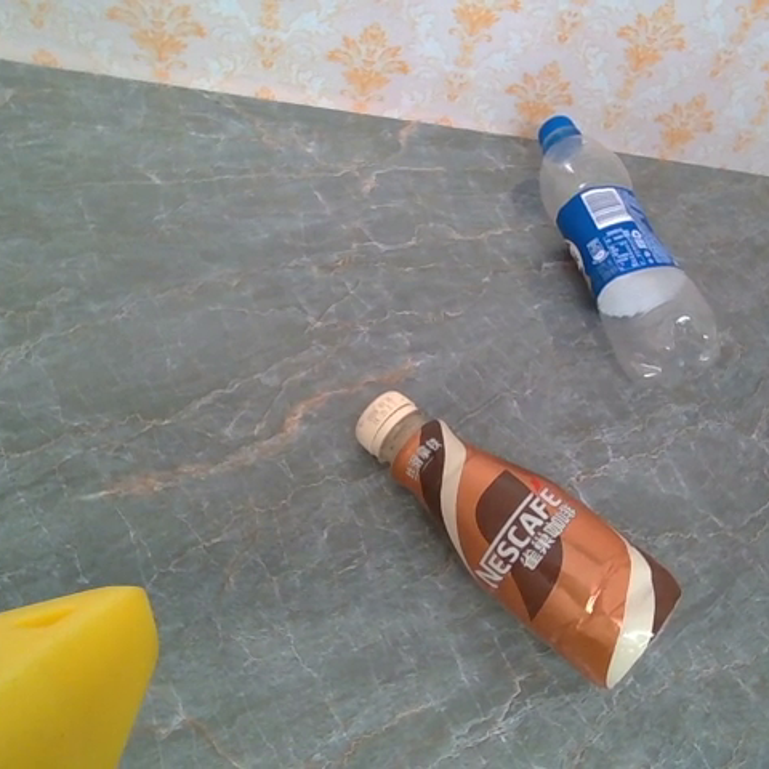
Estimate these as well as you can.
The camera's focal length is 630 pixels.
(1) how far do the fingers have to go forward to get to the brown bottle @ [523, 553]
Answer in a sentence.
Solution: Along where the gripper points, the separation between its tips and the brown bottle @ [523, 553] is 137 mm.
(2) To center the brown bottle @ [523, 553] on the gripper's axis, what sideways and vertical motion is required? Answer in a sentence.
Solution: To line the gripper up with the brown bottle @ [523, 553] in its own frame, it should move 24 mm right and 105 mm down.
